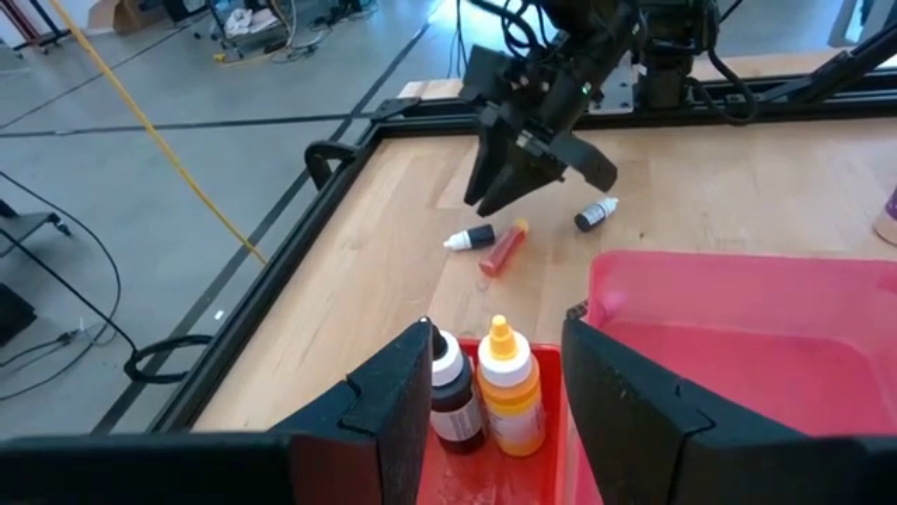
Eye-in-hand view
Pointing the fingers straight at the yellow bottle at column 509, row 365 calls for a shift of 0.018 m to the right and 0.072 m down.
On the wrist cam picture, the small red basket at column 484, row 477 is away from where the fingers aim, vertically, by 0.168 m down.
Ignoring sideways offset, the yellow bottle at column 509, row 365 is ahead of the fingertips along the gripper's axis by 0.097 m.
